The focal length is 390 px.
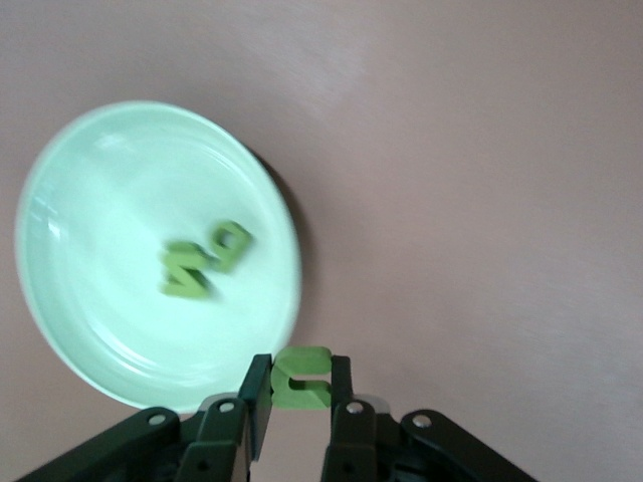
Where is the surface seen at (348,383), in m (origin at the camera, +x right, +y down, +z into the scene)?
(0.008, 0.048, 0.137)

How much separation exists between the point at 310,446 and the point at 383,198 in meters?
0.180

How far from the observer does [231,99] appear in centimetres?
24.8

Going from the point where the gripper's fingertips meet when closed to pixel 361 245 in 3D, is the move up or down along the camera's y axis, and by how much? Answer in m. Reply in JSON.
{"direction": "up", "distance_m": 0.062}

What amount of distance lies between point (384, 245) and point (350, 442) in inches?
6.18

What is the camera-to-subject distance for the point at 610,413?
230 millimetres

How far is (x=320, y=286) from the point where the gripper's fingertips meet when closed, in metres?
0.096

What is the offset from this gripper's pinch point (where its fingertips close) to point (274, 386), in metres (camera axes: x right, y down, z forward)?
(-0.010, -0.006, -0.009)

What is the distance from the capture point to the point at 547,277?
0.226m

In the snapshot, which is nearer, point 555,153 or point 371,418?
point 371,418

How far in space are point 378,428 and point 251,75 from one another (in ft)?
0.703

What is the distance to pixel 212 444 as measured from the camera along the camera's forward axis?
94mm

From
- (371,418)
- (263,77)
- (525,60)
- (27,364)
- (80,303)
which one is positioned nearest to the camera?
(371,418)

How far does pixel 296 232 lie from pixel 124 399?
0.166m

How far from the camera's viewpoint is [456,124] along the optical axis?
8.79 inches

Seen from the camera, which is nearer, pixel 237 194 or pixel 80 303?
pixel 237 194

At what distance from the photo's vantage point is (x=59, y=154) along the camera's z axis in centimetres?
25.1

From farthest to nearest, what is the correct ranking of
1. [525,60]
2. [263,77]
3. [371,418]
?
1. [263,77]
2. [525,60]
3. [371,418]

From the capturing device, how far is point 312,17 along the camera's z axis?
9.07 inches

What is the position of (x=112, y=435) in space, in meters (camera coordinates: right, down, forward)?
(-0.056, 0.051, 0.102)

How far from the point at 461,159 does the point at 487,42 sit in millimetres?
64

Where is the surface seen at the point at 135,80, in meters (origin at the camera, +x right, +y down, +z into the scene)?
(-0.127, -0.110, 0.259)

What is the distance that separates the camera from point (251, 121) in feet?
0.810

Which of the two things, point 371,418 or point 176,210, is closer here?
point 371,418

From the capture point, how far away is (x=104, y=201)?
27.1cm

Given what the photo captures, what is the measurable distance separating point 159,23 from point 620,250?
31.2 cm

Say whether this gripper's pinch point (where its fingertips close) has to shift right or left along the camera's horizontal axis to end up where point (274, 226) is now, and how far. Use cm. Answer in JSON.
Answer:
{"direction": "left", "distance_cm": 2.1}
